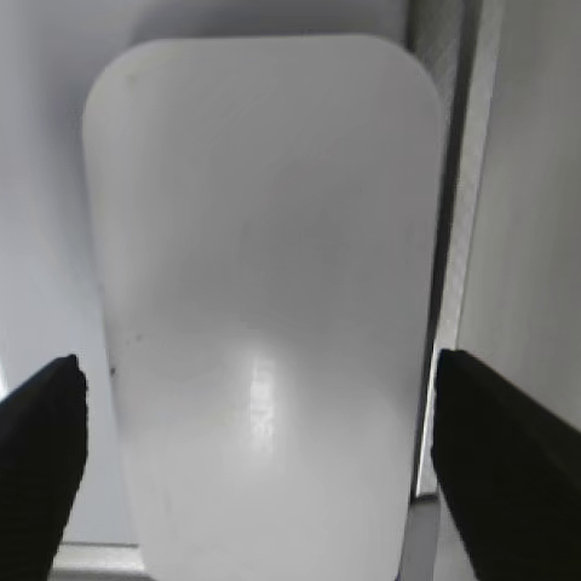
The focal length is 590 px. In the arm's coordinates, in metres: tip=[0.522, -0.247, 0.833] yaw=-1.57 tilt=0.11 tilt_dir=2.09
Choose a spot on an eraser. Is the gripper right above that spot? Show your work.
Eraser: at (260, 315)
Spot straight below the gripper: (257, 393)
Gap right in the image: about 0.001 m
Gap up in the image: about 0.020 m
Image right, in the arm's axes = (cos(yaw), sin(yaw)) = (cos(-1.57), sin(-1.57)) = (0.001, -1.000)
Image up, in the arm's axes = (-sin(yaw), cos(yaw)) = (1.000, 0.001)
Move = gap right * image right + gap up * image up = 0.001 * (0.001, -1.000) + 0.020 * (1.000, 0.001) = (0.020, -0.001) m
Target = tip + move = (0.522, -0.247) + (0.020, -0.001) = (0.542, -0.248) m
Length of the move = sqrt(0.020^2 + (-0.001)^2) = 0.02002 m
Lined up (within 0.02 m)? 0.02002 >= 0.02, so no
